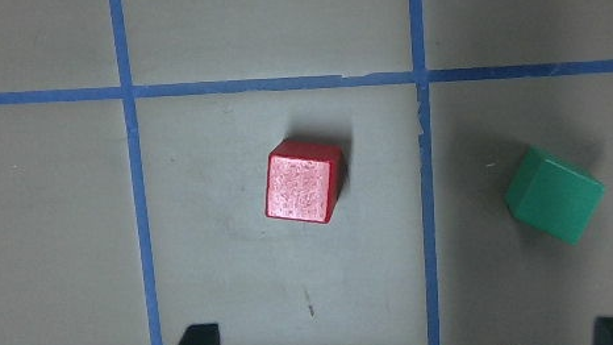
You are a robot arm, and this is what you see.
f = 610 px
> Would moving the green cube near (554, 196) left or right bring it to the horizontal centre of the image?
left
> quick one: does the red block near (303, 177) have to move left or right to line up with the gripper?
right
